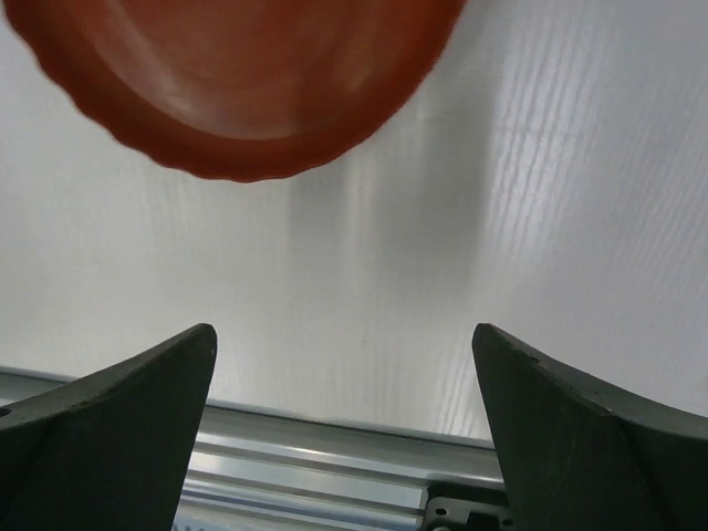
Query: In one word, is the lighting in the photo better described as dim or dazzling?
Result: Dim
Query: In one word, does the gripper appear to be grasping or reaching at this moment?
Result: Reaching
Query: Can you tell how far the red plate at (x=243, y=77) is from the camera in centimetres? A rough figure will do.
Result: Around 17 centimeters.
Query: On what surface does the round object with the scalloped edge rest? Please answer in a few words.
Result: On a whitish table
